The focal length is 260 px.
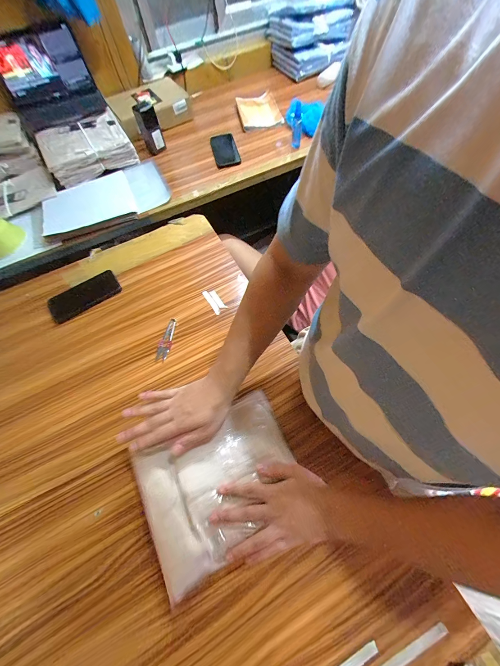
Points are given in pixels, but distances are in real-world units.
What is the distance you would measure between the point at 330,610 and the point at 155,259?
76.0cm

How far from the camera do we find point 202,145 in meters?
0.912

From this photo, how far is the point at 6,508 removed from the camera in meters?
0.449

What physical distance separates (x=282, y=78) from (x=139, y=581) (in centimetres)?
155.9

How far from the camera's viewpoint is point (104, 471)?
0.470 m

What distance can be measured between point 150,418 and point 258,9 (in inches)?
60.10

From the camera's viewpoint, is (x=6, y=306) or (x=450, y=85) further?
(x=6, y=306)

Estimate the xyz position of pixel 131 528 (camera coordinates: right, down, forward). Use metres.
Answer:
(-0.193, 0.319, 0.431)

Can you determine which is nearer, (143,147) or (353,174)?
(353,174)

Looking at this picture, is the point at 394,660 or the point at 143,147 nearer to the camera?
the point at 394,660

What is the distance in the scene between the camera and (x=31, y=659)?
1.194 ft

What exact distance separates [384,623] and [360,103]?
0.595 metres

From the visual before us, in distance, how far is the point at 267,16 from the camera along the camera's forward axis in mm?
1050

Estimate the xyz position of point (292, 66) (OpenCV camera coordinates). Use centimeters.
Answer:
(16.3, -103.3, 102.3)

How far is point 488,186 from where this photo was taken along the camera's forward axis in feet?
0.458

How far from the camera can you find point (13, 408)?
528 mm

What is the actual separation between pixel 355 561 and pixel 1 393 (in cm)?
71.8

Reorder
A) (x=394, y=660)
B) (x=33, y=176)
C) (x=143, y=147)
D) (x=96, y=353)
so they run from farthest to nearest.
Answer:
1. (x=143, y=147)
2. (x=33, y=176)
3. (x=96, y=353)
4. (x=394, y=660)

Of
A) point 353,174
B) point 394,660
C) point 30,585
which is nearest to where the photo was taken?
point 353,174

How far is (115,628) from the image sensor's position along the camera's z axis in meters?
0.376

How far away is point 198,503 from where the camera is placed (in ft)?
1.344

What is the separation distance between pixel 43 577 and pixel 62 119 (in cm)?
115.9

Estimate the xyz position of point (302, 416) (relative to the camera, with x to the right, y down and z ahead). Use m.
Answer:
(0.098, 0.156, 0.495)
